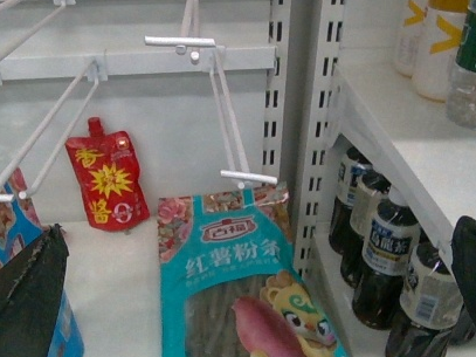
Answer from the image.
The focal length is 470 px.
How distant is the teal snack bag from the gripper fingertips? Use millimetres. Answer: 449mm
